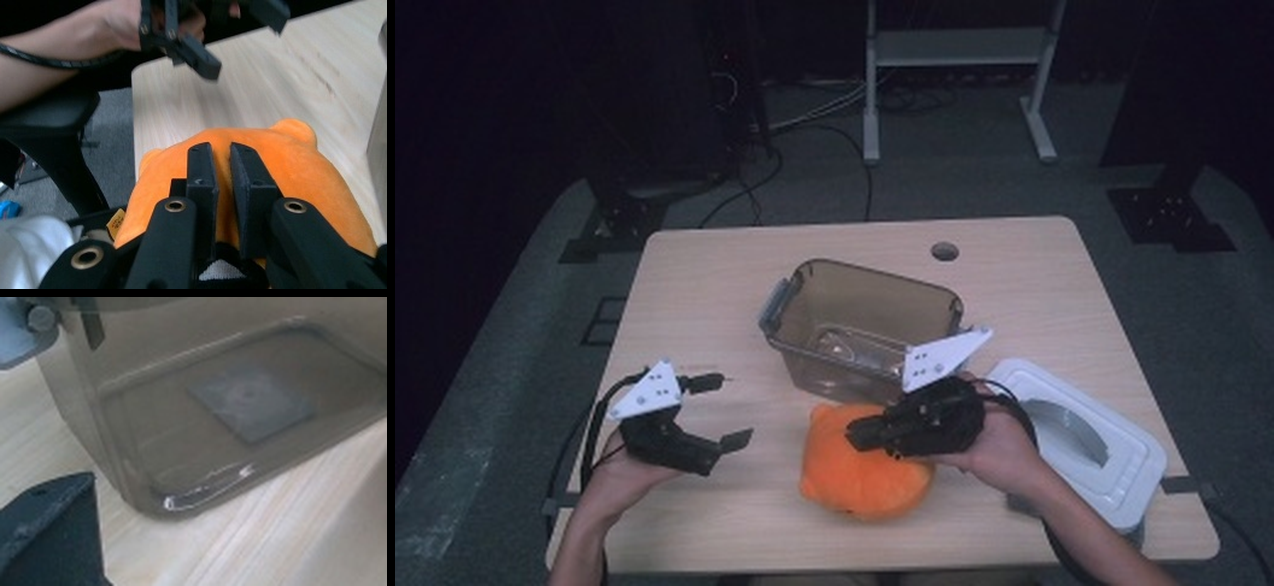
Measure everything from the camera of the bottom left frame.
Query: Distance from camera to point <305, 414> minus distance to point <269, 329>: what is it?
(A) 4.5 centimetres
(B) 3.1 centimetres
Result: A
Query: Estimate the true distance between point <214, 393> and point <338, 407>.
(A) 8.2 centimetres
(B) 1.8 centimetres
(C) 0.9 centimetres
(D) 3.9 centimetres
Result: A
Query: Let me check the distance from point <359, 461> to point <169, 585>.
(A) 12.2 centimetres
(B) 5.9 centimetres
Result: A
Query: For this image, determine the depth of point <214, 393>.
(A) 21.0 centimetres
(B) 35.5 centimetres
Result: A
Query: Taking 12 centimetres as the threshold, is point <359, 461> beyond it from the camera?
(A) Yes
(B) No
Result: A
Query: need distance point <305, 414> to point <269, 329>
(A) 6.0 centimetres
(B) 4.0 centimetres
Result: A
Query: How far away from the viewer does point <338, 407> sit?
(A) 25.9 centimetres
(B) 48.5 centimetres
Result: A
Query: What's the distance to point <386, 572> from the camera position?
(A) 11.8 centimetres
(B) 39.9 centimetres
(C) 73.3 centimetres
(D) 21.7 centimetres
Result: D
